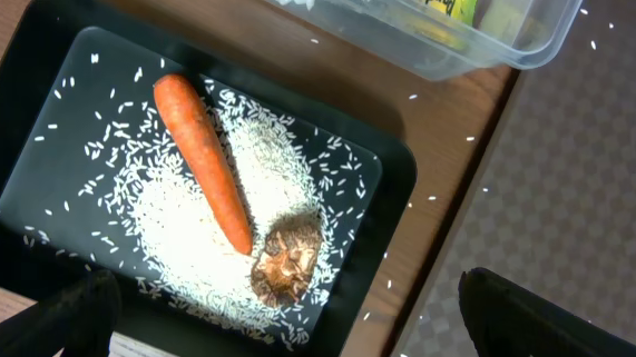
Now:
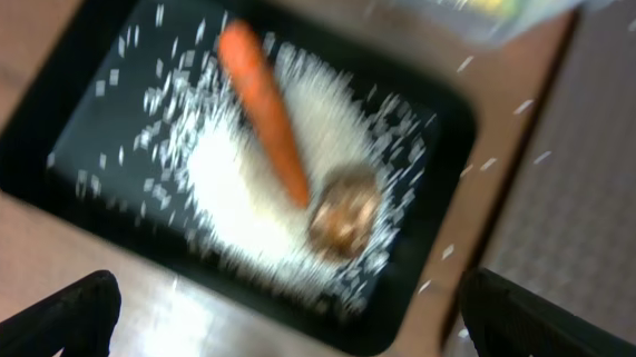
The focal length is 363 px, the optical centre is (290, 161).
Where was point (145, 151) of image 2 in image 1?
[90, 200]
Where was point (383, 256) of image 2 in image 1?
[326, 291]
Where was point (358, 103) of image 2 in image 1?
[298, 148]
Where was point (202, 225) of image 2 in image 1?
[151, 269]
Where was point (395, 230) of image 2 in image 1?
[337, 269]
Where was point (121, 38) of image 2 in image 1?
[57, 89]
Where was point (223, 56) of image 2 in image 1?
[159, 106]
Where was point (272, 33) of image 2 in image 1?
[210, 81]
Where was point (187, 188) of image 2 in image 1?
[135, 234]
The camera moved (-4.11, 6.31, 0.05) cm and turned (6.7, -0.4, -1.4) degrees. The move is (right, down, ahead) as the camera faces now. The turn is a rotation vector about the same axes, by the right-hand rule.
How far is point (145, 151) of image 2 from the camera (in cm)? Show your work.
Match in image 1: (90, 200)
Lens distortion: small
Corrected for the turn = (90, 200) rotated by (-6.7, 0.4, 1.4) degrees = (88, 238)
Shift in y = 238 − 151 = 87 px
Pixels from centre = 238 − 161 = 77 px
Depth = (focal length × move down − pixels from centre × move ahead) / shift = (363 × 6.31 − 77 × 0.05) / 87 = (2290.53 − 3.85) / 87 = 2286.68 / 87 = 26.3 cm
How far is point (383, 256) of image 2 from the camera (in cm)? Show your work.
Match in image 1: (326, 291)
Lens distortion: small
Corrected for the turn = (326, 291) rotated by (-6.7, 0.4, 1.4) degrees = (327, 342)
Shift in y = 342 − 256 = 86 px
Pixels from centre = 342 − 161 = 181 px
Depth = (focal length × move down − pixels from centre × move ahead) / shift = (363 × 6.31 − 181 × 0.05) / 86 = (2290.53 − 9.05) / 86 = 2281.48 / 86 = 26.5 cm
